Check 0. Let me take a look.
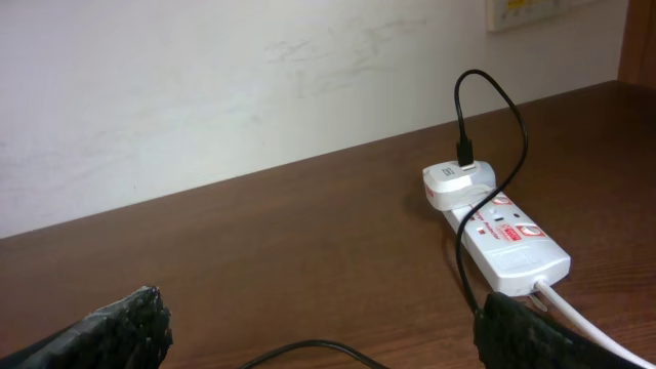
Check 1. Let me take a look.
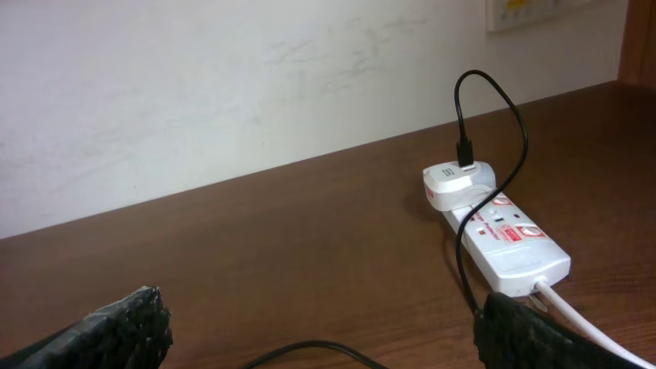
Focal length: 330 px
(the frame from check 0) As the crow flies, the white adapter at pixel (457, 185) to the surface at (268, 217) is 263 mm.
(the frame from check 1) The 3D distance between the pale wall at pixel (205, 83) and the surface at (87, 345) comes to 554 mm.
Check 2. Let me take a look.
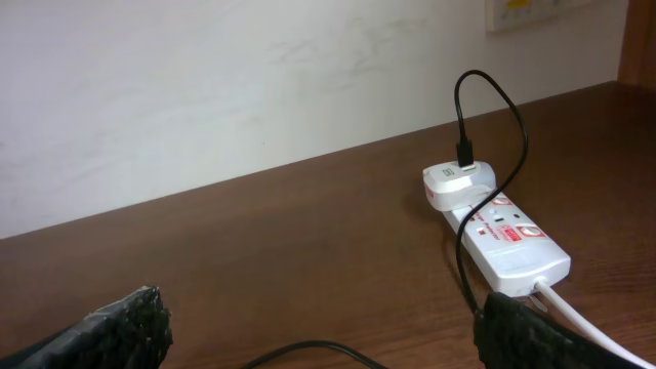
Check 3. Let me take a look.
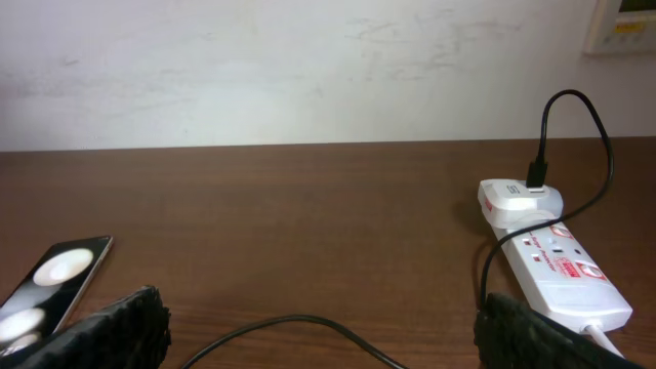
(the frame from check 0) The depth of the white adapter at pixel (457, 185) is 345 mm.
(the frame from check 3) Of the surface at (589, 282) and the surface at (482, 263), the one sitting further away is the surface at (482, 263).
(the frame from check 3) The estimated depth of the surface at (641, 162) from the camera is 490 mm.
